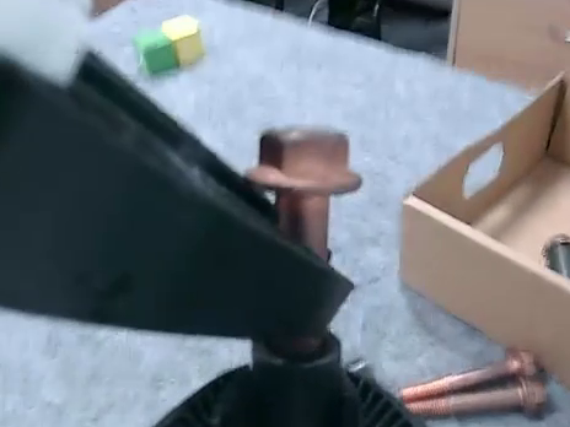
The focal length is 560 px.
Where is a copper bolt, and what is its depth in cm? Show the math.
Position in the image: (521, 363)
Opposite edges: (402, 389), (534, 359)
Size in pixels = √((534 − 402)² + (389 − 359)²) = 135 px
True size ≈ 6.6 cm
Depth = focal length × true size / size in pixels = 560 × 6.6 / 135 = 27.4 cm
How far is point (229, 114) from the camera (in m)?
0.467
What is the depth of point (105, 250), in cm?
7.8
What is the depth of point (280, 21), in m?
0.583
